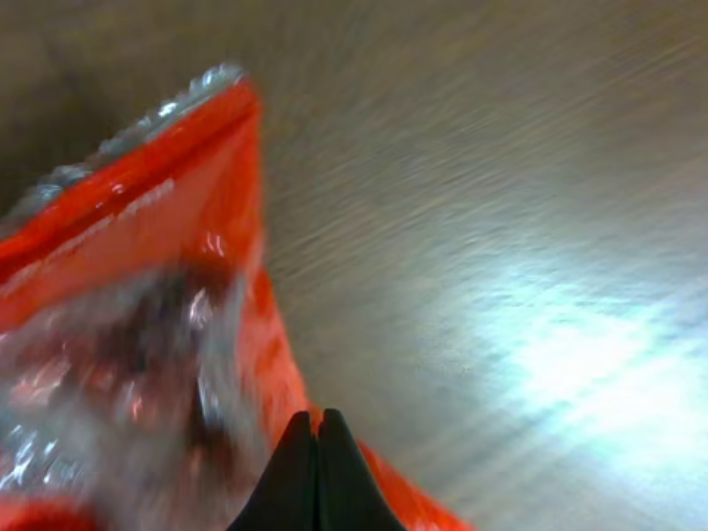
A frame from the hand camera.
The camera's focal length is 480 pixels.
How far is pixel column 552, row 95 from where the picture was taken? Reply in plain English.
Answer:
The distance between the lens and pixel column 552, row 95 is 17.2 centimetres.
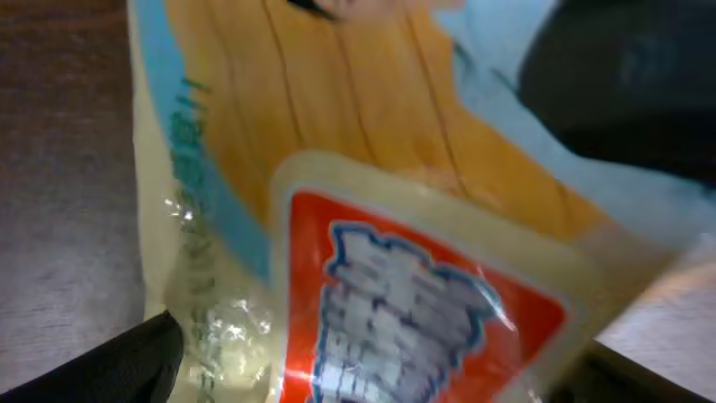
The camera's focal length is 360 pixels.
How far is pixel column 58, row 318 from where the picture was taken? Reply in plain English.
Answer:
The distance between the lens and pixel column 58, row 318 is 10.5 centimetres.
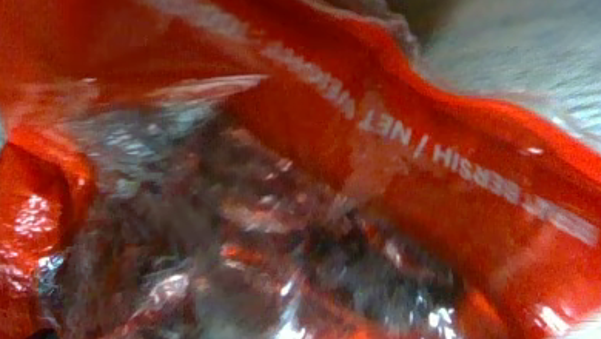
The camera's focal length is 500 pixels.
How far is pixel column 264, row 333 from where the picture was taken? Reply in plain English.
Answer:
The distance between the lens and pixel column 264, row 333 is 8.5 centimetres.
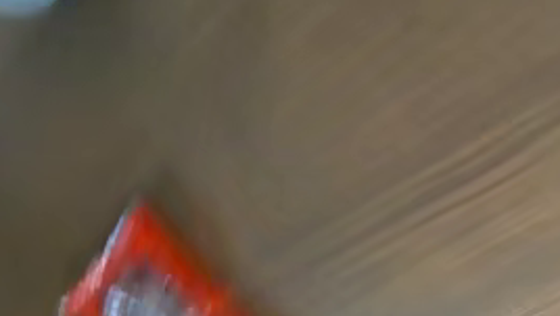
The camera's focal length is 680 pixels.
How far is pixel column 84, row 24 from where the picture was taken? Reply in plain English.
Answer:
The distance between the lens and pixel column 84, row 24 is 49.4 centimetres.
